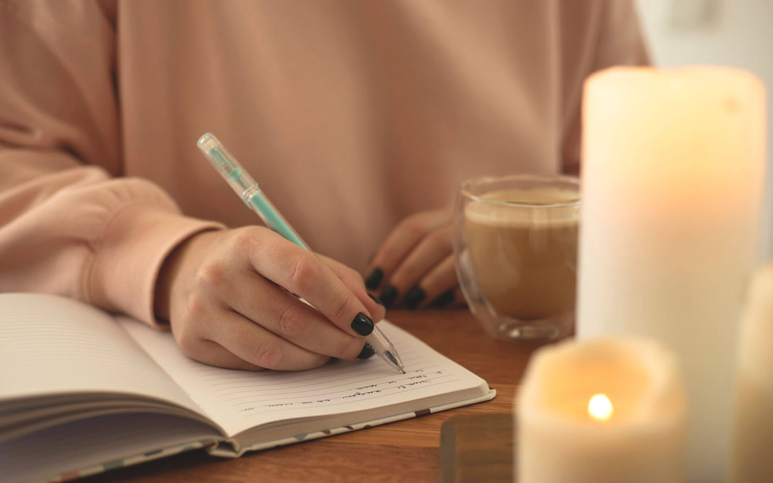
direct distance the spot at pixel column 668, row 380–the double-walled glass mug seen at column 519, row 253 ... 18.9 cm.
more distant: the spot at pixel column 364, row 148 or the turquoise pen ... The spot at pixel column 364, row 148.
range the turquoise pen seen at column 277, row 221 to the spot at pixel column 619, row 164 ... 20.5 cm.
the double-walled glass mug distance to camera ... 42.8 cm.
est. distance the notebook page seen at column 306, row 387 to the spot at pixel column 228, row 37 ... 30.4 cm.
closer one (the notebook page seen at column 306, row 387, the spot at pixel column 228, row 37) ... The notebook page seen at column 306, row 387.
